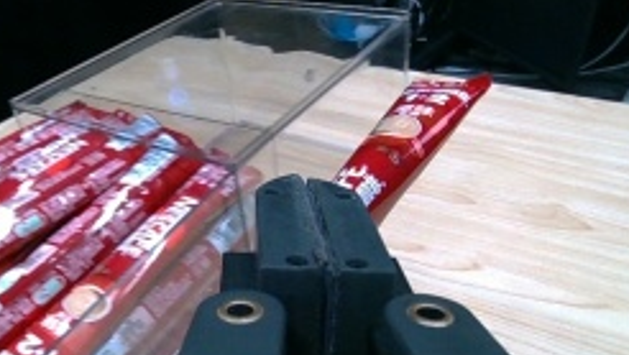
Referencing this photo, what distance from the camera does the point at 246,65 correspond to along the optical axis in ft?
1.407

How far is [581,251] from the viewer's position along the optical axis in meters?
0.329

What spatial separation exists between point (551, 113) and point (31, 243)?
399 mm

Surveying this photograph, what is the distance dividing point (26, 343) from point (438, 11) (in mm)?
1997

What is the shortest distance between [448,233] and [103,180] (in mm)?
209

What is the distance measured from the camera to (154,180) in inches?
9.34

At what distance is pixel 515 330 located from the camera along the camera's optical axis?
0.930 ft

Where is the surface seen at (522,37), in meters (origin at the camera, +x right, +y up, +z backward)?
(0.616, 0.419, -1.755)

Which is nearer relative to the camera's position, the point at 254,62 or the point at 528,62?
the point at 254,62

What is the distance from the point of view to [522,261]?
32.5cm

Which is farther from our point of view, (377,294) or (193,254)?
(193,254)

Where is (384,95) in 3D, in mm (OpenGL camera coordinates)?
(42, 50, -350)

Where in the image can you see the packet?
(412, 123)

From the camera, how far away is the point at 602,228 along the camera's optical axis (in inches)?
13.59

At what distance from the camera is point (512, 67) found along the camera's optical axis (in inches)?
73.72

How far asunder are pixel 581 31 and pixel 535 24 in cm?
17.6

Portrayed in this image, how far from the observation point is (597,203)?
1.199 feet

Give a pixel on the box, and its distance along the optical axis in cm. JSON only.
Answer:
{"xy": [228, 21], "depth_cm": 41.6}

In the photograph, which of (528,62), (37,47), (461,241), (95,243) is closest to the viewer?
(95,243)
